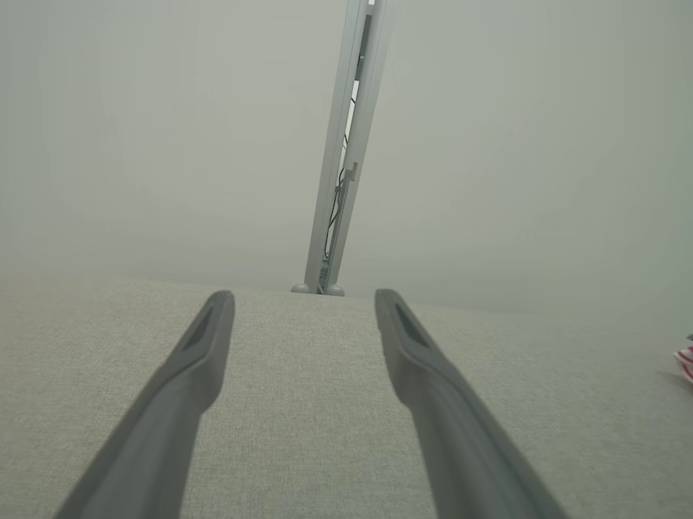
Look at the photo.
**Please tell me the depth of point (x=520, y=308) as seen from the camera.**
approximately 861 mm

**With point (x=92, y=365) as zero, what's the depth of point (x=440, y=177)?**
approximately 465 mm

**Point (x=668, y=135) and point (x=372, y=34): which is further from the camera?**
point (x=668, y=135)

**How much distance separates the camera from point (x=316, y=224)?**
approximately 711 mm

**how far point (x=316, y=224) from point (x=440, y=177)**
approximately 260 mm

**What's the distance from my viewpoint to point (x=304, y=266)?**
approximately 738 mm

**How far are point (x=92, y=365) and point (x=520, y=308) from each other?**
approximately 860 mm

